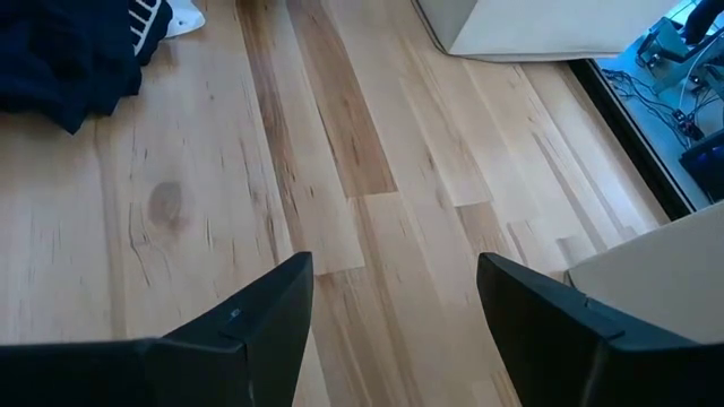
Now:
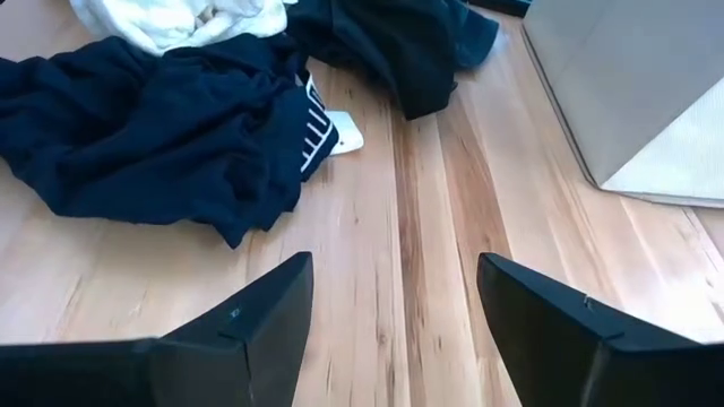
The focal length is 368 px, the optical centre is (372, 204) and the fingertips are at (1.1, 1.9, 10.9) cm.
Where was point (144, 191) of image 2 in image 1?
out of view
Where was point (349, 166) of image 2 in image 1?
[193, 46]
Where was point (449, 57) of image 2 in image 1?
out of view
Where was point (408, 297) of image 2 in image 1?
[277, 159]
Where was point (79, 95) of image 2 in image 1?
out of view
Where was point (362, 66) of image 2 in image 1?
out of view
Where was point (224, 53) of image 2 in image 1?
out of view
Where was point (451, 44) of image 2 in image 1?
out of view
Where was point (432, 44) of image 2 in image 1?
out of view
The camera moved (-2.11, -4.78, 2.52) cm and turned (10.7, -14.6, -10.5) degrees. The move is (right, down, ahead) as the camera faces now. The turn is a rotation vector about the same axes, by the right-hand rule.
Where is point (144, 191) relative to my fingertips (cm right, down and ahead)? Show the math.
Match in image 1: out of view, so can't triangulate
Estimated depth ≈ 18.8 cm
Right of the camera ≈ -11.8 cm
Down from the camera ≈ -0.7 cm
Offset = (right, down, depth) − fingertips = (-11.8, -0.7, 18.8) − (1.1, 1.9, 10.9) = (-12.9, -2.6, 7.9) cm
Would closing now pinch that exact spot? no
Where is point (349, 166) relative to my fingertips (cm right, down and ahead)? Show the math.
Match in image 1: (193, 46)
Lens distortion: small
With the camera's turn undone = (193, 46) rotated by (-10.7, 14.6, 10.5) degrees = (326, 113)
Parallax in y = 113 − 166 = -53 px
Pixels from centre = 113 − 204 = -91 px
Depth = (focal length × move down − pixels from centre × move ahead) / parallax = (368 × (-4.78) − (-91) × 2.52) / (-53) = (-1759.04 − (-229.32)) / (-53) = -1529.72 / (-53) = 28.9 cm
Right of the camera = (x − centre x) × depth / focal length = (349 − 372) × 28.9 / 368 = -1.8 cm
Down from the camera = (y − centre y) × depth / focal length = (166 − 204) × 28.9 / 368 = -3.0 cm
Offset = (right, down, depth) − fingertips = (-1.8, -3.0, 28.9) − (1.1, 1.9, 10.9) = (-2.9, -4.9, 18.0) cm
Would closing now pinch that exact spot? no
